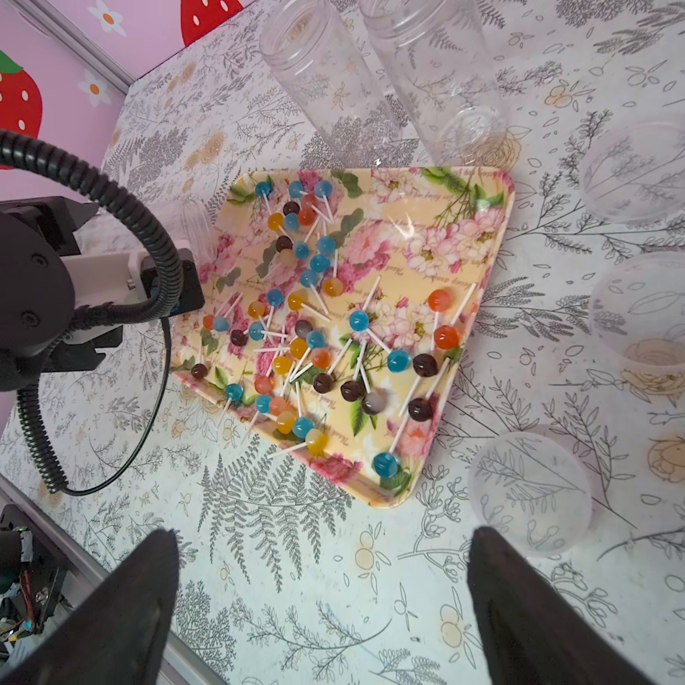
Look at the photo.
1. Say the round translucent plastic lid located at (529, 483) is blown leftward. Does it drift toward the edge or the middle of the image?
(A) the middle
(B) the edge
(A) the middle
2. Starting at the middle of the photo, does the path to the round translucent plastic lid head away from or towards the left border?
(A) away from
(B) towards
(A) away from
